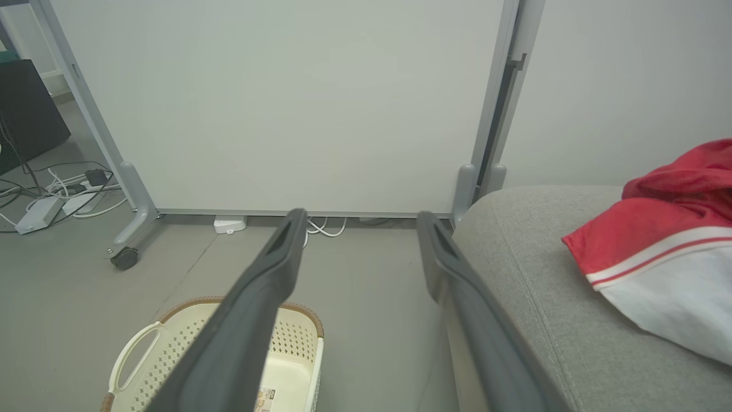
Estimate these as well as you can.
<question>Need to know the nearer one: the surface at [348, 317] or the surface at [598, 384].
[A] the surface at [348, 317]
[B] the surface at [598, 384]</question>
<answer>B</answer>
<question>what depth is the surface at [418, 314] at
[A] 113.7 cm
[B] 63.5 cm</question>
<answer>B</answer>
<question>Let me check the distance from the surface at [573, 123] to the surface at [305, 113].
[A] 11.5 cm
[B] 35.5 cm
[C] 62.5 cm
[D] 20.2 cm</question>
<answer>C</answer>
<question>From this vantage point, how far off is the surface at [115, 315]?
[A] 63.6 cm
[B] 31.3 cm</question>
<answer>A</answer>
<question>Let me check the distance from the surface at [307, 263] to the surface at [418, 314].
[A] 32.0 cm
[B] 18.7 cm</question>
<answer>A</answer>
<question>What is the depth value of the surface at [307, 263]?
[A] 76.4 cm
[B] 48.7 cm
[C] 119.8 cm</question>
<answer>A</answer>
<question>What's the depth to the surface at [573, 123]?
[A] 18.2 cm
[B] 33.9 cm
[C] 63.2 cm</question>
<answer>C</answer>
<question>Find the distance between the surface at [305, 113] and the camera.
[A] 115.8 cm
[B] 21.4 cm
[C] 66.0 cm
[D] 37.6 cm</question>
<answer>C</answer>
